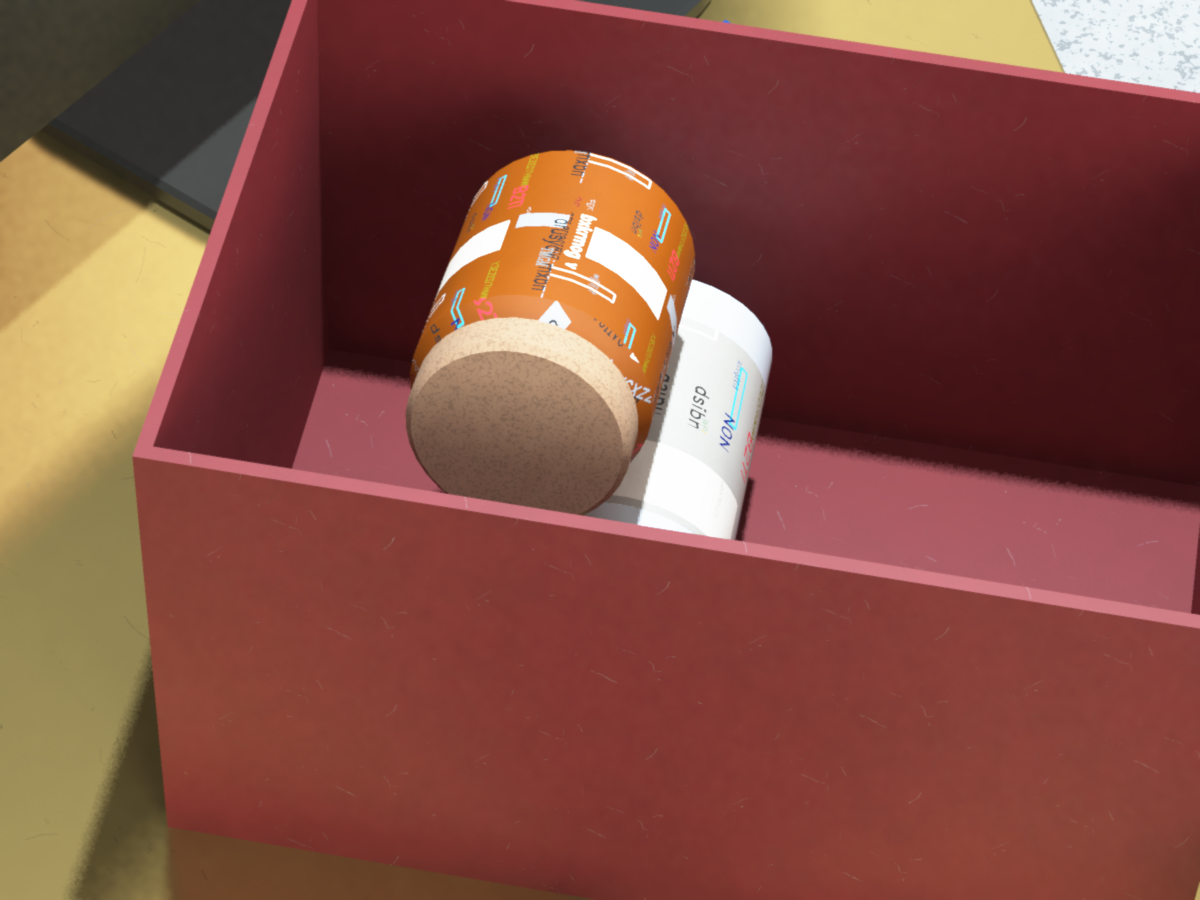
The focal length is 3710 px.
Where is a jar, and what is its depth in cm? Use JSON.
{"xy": [550, 334], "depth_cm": 102.1}
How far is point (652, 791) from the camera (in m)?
1.05
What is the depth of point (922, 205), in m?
1.13
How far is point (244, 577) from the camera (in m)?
1.01
